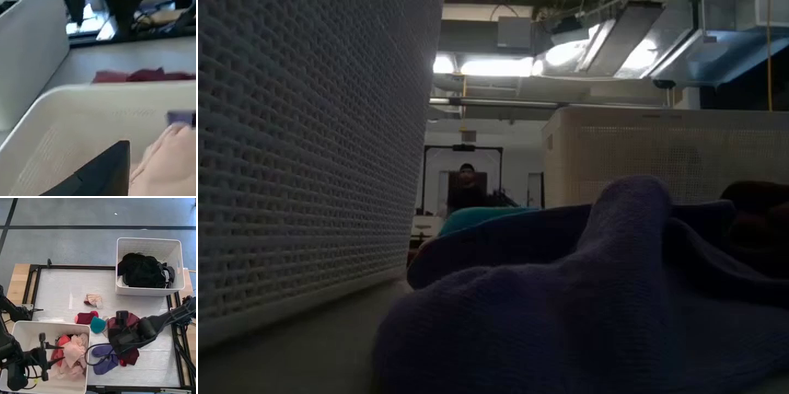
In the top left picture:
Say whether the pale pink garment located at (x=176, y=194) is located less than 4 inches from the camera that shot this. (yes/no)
No
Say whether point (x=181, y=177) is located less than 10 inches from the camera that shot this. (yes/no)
Yes
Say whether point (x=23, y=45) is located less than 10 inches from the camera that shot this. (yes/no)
No
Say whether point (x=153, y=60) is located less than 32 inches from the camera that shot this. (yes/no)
Yes
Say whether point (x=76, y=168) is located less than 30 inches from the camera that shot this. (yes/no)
Yes
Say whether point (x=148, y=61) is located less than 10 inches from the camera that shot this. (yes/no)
No
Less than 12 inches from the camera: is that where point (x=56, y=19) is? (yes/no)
No
